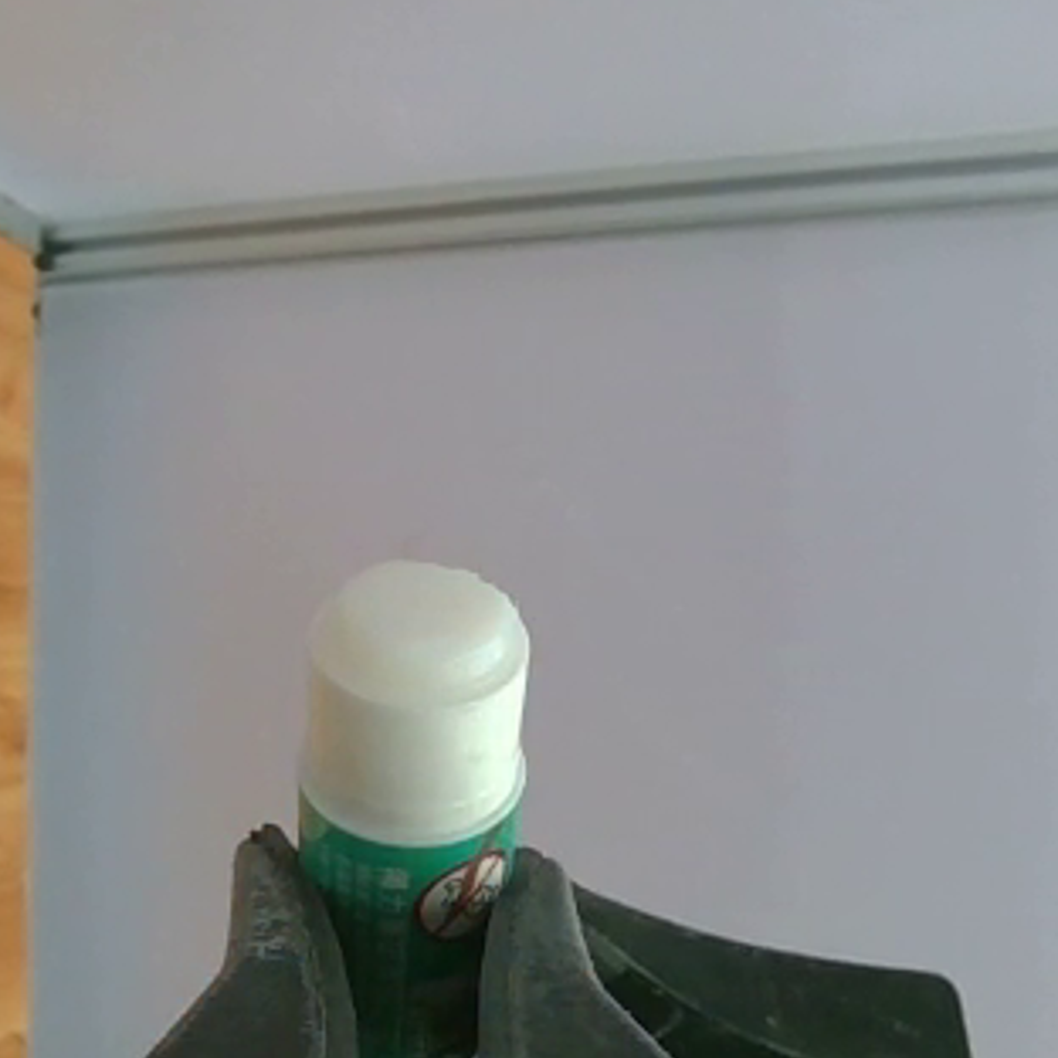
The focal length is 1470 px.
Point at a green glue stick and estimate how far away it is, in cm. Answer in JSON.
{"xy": [418, 629], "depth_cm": 11.3}
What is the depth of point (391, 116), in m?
0.748
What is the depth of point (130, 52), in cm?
67.3
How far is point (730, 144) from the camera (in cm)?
78.2
